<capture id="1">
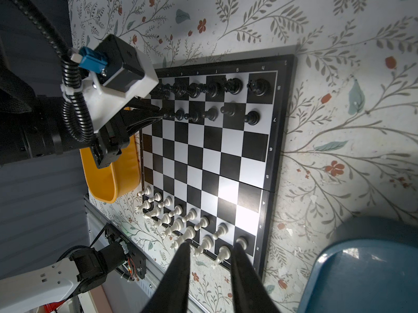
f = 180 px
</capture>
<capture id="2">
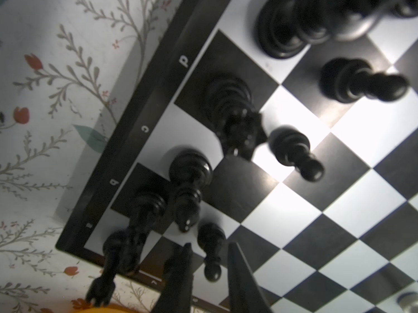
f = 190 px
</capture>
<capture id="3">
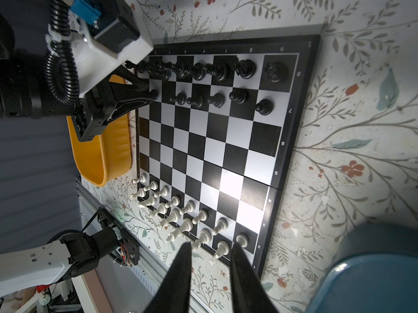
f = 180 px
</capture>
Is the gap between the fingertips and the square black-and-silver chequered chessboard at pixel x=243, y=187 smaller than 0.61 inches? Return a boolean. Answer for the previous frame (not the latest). false
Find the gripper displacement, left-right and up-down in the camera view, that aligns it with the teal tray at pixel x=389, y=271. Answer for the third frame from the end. The move is 6.8 inches to the right and 3.3 inches down.
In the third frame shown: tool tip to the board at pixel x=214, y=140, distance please Close to 6.1 inches.
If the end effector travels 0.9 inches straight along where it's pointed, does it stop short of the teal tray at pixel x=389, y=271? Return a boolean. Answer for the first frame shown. true
